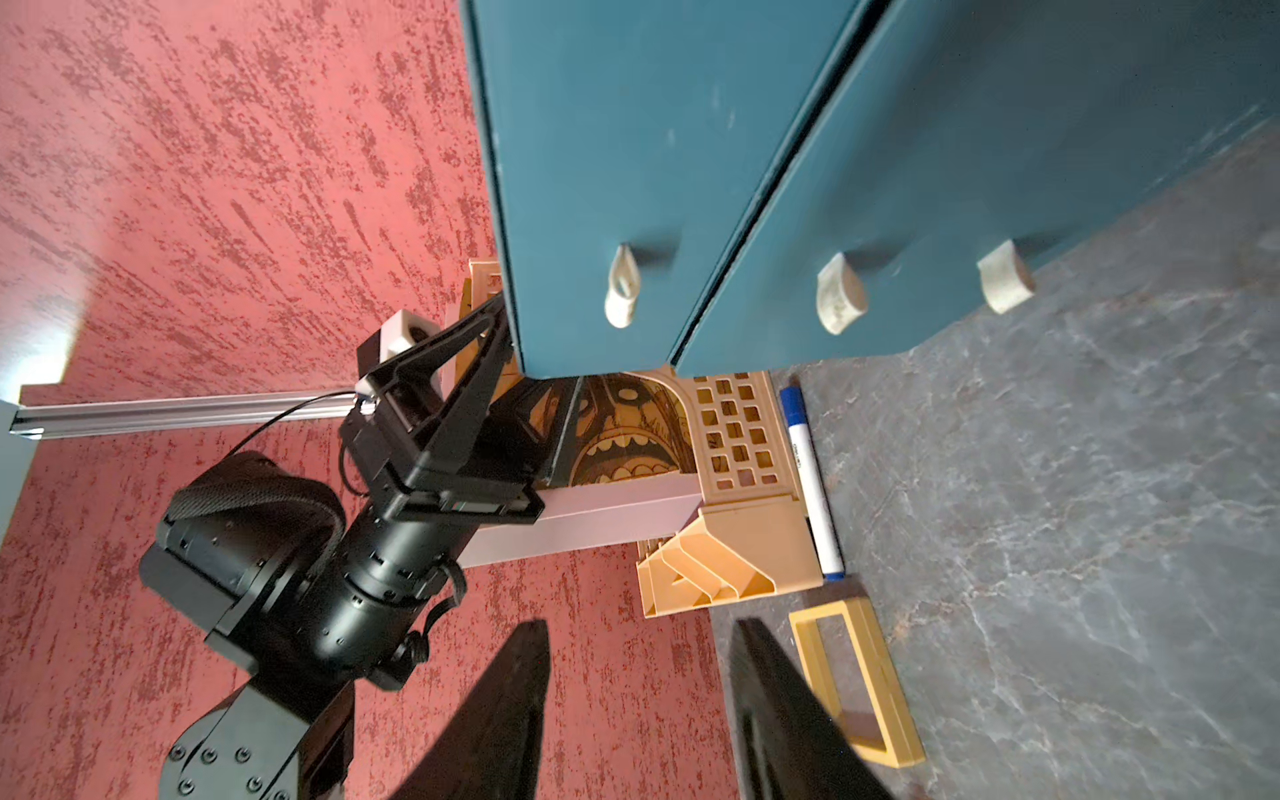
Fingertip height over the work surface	8 inches
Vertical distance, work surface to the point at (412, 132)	12 inches
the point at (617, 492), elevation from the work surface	6 inches
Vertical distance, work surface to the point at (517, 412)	9 inches
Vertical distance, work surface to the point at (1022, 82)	4 inches
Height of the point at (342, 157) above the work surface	14 inches
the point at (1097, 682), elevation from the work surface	0 inches
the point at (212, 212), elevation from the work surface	19 inches
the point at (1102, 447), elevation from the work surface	0 inches
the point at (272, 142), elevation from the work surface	16 inches
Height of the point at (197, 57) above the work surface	16 inches
